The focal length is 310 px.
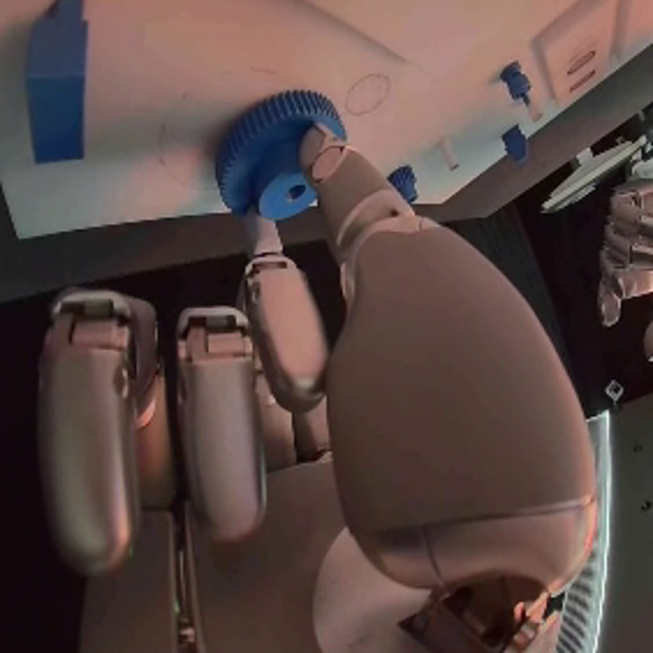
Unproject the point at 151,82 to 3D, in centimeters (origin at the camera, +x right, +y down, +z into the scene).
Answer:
(-5.4, -5.7, 7.4)

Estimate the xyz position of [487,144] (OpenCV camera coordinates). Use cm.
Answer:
(14.5, -12.8, 23.7)

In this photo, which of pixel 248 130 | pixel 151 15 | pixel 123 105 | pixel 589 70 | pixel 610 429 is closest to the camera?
pixel 151 15

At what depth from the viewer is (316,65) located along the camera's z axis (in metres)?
0.098

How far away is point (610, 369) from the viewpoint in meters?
1.905

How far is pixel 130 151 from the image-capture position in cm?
9.6

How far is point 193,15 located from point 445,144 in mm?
185

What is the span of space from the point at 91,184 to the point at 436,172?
0.830 feet

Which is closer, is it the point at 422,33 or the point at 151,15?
the point at 151,15

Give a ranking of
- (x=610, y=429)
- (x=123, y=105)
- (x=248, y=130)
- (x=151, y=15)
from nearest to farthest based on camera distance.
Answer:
1. (x=151, y=15)
2. (x=123, y=105)
3. (x=248, y=130)
4. (x=610, y=429)

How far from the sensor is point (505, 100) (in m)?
0.173

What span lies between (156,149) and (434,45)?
0.370 ft

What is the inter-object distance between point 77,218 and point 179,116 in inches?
2.65

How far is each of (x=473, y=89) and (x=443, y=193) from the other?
0.182 m

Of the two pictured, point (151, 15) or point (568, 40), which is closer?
point (151, 15)

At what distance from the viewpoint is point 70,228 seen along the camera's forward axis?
115 mm

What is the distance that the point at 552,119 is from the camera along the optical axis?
23.4 centimetres

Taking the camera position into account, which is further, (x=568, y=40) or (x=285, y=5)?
(x=568, y=40)

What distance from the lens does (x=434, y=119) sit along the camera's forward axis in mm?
166

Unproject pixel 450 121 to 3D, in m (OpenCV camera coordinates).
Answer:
(0.081, -0.105, 0.174)

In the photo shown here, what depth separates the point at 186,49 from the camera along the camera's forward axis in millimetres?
70

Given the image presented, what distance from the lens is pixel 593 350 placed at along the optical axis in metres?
1.973

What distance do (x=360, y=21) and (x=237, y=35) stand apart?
0.124 ft
